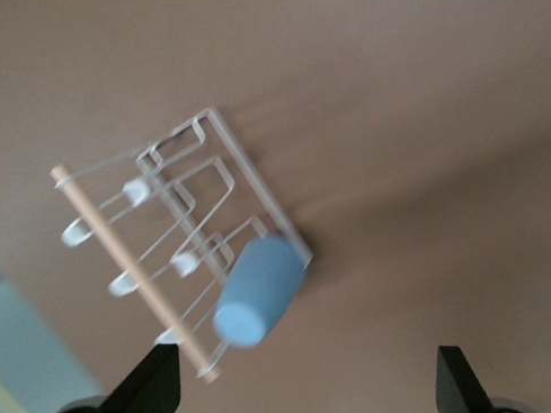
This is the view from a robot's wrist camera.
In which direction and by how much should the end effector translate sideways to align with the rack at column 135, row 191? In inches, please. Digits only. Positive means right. -6.8
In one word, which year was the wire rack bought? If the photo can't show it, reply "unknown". Unknown
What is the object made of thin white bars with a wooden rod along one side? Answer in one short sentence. It is a wire rack.
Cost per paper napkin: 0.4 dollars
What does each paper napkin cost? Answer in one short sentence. Each paper napkin costs 0.4 dollars.
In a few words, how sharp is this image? Somewhat blurry
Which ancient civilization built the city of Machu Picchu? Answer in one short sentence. Machu Picchu was built by the Inca.
